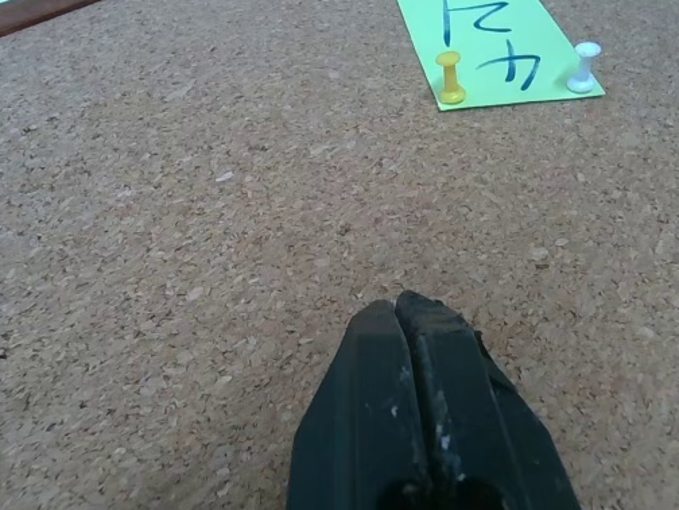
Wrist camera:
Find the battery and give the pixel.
I can't answer that: there isn't a battery in the photo.
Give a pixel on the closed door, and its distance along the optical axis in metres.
I don't see the closed door anywhere in the frame.
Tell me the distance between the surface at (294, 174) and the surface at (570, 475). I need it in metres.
0.091 m or so.
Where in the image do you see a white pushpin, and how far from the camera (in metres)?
(582, 69), 0.154 m
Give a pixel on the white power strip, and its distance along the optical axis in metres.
I can't find the white power strip in this picture.
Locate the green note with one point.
(499, 43)
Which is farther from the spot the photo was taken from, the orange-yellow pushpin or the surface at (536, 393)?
The orange-yellow pushpin is further away.
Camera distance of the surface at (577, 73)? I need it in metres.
About 0.157 m.
